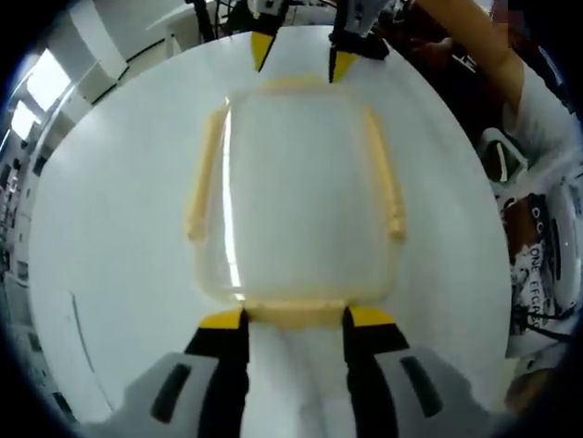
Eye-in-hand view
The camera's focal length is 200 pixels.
The spot at pixel <196, 238> to the spot at pixel <163, 334>, how far? (Unit: centimetres) Tell me briefly. Around 8.8 cm.
What's the distance from my viewpoint to the spot at pixel <361, 258>? (Unit: centimetres) Tell me briefly. Its depth is about 12.5 cm.
Which is nearest the camera out of the spot at pixel <163, 334> and the spot at pixel <378, 320>? Tell me briefly. It looks like the spot at pixel <378, 320> is nearer.
I want to know how far the spot at pixel <406, 202> is from the camera. (Unit: centimetres) Tell me briefly. Somewhere near 13.5 cm.
Camera-wise, the spot at pixel <336, 99> or the spot at pixel <196, 238>, which is closer? Tell me briefly. Looks like the spot at pixel <196, 238>.
Work out how far the spot at pixel <151, 112> is from the camera's viewpoint. (Unit: centimetres) Tell me briefly. About 18.0 cm.
